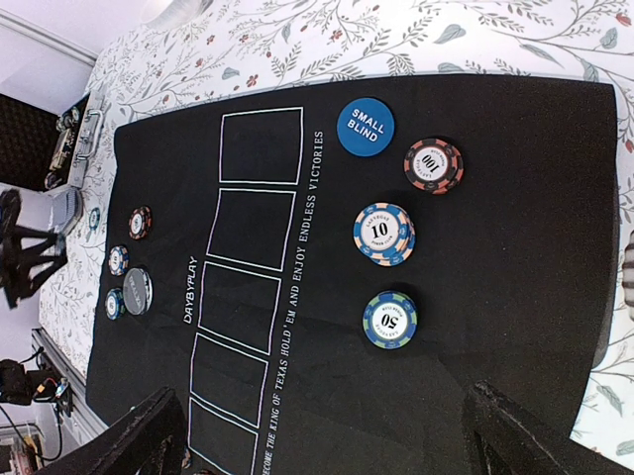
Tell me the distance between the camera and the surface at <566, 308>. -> Around 181mm.
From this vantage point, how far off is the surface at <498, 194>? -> Close to 214mm.
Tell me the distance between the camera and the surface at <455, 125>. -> Approximately 232mm.
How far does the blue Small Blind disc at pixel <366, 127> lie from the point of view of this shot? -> Close to 261mm.
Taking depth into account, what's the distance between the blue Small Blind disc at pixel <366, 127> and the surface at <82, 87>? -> ~842mm
